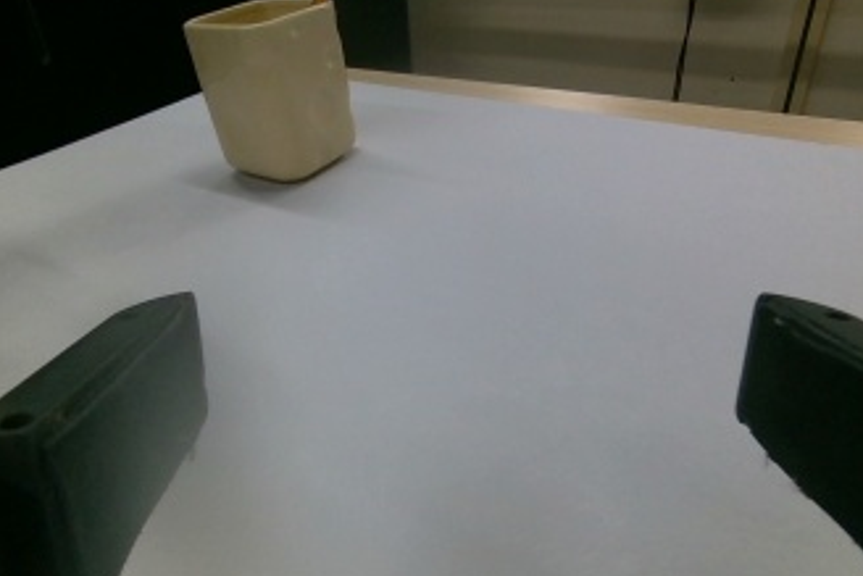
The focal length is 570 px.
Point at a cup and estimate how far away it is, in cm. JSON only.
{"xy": [264, 43], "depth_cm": 35.1}
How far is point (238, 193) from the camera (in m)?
0.410
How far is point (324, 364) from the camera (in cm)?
25.6
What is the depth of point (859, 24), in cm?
116.0
